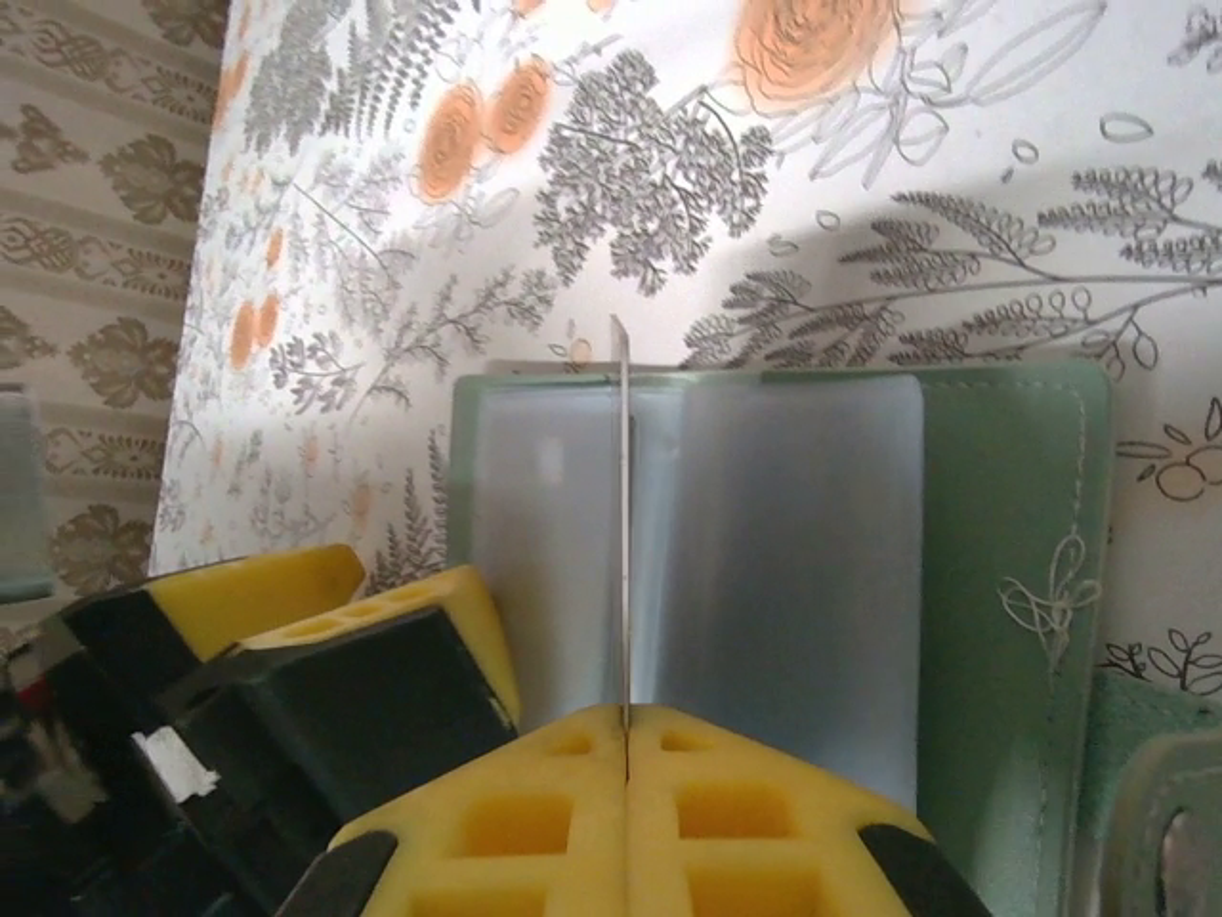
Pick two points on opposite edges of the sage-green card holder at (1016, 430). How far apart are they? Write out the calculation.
Physical size ~ 2.4 cm
Edges: (920, 642), (1094, 637)
Size in the image = sqrt((1094 - 920)**2 + (642 - 637)**2) = 174 px
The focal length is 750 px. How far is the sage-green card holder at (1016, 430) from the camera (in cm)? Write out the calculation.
Depth = focal length * physical size / size in the image = 750 * 2.4 / 174 = 10.3 cm
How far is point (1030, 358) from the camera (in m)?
0.111
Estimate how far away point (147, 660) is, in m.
0.202
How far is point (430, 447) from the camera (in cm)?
24.0
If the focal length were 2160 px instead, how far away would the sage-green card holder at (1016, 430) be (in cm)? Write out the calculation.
Depth = focal length * physical size / size in the image = 2160 * 2.4 / 174 = 29.8 cm
